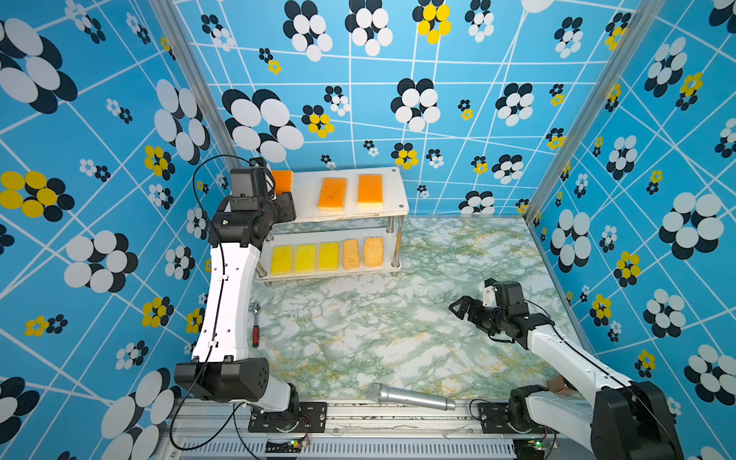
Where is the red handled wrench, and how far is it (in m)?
(255, 328), 0.905 m
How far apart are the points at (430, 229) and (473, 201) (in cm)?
22.5
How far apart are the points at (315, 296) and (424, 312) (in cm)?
38.0
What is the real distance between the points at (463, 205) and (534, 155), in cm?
32.3
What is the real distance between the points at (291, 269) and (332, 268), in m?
0.14
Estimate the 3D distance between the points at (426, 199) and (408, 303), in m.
0.47
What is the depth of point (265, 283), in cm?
100.1
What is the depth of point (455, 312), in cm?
80.6
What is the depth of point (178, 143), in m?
0.77
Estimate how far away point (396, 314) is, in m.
0.95
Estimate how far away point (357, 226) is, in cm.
119.8
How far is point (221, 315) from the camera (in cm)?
41.9
